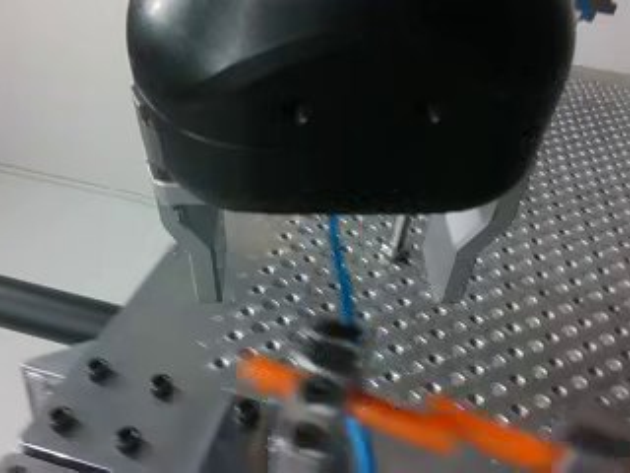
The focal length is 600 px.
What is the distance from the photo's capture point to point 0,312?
1.129ft

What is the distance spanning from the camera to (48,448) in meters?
0.23

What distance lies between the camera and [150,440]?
0.799 feet

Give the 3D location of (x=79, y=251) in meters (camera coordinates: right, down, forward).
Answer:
(-0.583, 0.036, 1.457)

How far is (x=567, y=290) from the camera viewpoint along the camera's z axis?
14.66 inches

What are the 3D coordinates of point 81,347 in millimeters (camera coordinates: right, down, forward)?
(-120, 57, 302)

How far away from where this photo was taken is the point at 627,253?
41.8 cm

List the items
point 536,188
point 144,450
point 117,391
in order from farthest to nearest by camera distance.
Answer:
point 536,188 → point 117,391 → point 144,450

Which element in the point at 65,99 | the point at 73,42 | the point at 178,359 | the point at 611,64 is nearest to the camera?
the point at 178,359

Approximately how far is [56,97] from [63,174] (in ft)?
0.76

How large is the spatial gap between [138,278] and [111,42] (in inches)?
22.59

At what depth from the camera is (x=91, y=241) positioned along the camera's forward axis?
4.903 ft

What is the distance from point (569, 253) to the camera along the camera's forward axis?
0.41 m

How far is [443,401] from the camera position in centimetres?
28.4

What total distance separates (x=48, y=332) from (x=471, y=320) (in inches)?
9.58

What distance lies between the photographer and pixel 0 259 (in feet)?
4.55

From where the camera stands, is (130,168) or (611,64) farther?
(130,168)

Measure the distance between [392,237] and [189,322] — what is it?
0.14 meters

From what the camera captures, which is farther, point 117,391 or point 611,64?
point 611,64

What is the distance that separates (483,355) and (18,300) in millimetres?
264

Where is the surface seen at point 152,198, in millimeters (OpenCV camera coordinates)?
(-458, -108, 1668)

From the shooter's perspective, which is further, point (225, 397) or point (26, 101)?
point (26, 101)

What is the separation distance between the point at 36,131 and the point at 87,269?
48.0 cm
